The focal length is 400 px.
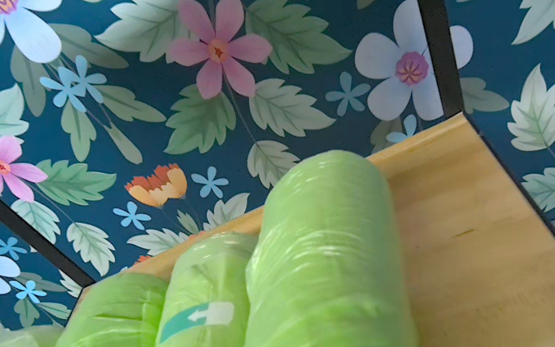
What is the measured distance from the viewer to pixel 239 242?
0.553ft

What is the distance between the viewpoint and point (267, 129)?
352 millimetres

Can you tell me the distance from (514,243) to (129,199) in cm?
35.3

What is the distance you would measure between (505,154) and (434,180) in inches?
7.11

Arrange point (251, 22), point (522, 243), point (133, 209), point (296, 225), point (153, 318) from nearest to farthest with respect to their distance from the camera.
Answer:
1. point (296, 225)
2. point (522, 243)
3. point (153, 318)
4. point (251, 22)
5. point (133, 209)

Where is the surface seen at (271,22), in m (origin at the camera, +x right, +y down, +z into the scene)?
(-0.001, -0.100, 0.306)

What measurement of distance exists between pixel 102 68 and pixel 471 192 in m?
0.288

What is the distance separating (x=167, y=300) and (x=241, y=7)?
0.694 ft

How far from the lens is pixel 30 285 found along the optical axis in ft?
1.607

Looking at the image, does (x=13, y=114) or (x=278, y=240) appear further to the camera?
(x=13, y=114)

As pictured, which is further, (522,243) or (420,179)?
(420,179)

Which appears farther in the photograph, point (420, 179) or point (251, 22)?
point (251, 22)

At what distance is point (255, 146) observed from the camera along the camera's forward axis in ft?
1.186

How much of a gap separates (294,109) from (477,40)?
0.147 meters

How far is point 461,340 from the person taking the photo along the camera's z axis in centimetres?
13.2

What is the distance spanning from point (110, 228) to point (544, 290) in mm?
405

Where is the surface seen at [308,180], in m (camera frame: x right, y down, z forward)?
(0.012, 0.003, 0.138)

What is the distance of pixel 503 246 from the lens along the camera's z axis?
0.498 ft

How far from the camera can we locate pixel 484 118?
0.322 m

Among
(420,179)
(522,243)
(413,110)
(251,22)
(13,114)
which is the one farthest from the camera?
(13,114)

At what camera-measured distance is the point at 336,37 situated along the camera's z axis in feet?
1.004

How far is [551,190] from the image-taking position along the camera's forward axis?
34.7cm

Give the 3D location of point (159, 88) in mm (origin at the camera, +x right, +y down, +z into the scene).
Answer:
(-92, -61, 343)
